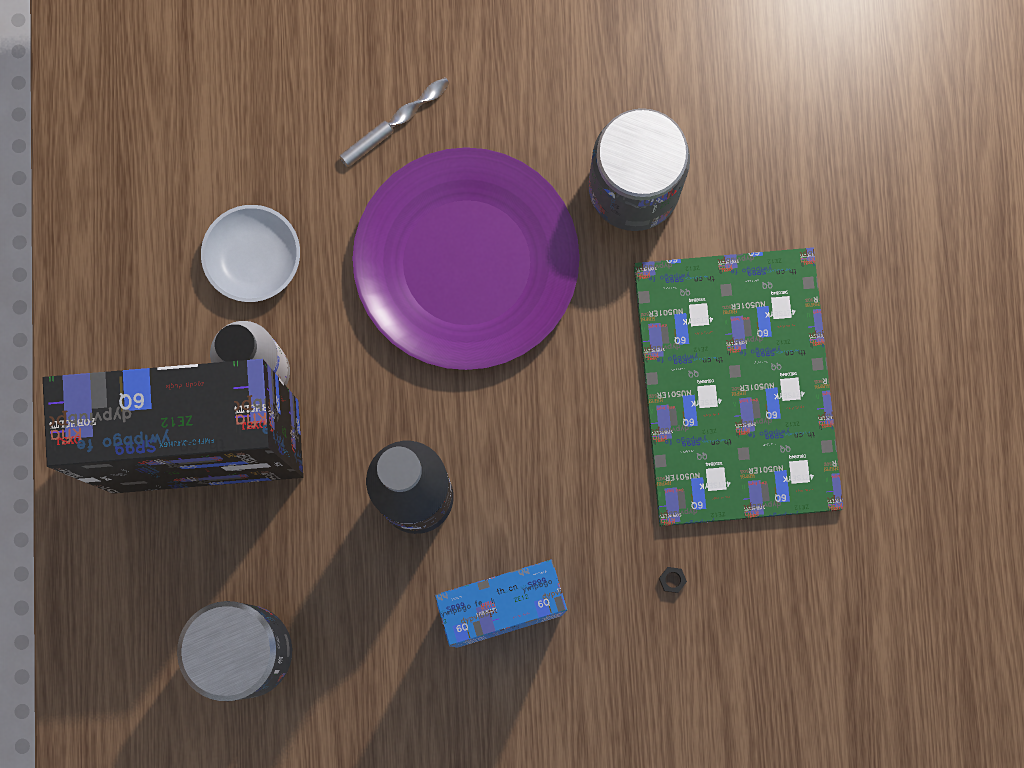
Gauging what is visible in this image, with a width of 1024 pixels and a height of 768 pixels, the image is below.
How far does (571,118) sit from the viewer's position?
5.153 feet

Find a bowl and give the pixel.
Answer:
(250, 253)

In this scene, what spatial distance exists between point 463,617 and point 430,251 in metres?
0.351

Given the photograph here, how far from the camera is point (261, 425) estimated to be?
4.315ft

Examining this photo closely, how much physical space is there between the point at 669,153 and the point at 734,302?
0.150 m

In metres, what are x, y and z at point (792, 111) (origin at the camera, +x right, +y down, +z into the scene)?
(0.234, -0.228, 1.571)

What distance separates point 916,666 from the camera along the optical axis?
4.935 feet

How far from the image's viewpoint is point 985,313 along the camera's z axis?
1545mm

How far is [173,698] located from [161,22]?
56.2 cm

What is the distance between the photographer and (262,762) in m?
1.495

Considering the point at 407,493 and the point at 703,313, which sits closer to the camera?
the point at 407,493

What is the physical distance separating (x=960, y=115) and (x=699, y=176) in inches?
8.85

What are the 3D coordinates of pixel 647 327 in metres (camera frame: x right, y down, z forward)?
(0.110, -0.046, 1.530)

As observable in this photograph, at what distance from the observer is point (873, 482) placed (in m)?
1.526

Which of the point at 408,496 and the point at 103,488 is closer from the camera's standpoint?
the point at 408,496

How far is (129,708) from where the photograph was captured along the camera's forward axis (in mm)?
1502

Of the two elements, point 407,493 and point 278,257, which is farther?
point 278,257

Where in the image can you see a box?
(173, 426)

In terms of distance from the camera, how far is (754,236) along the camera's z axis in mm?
1556
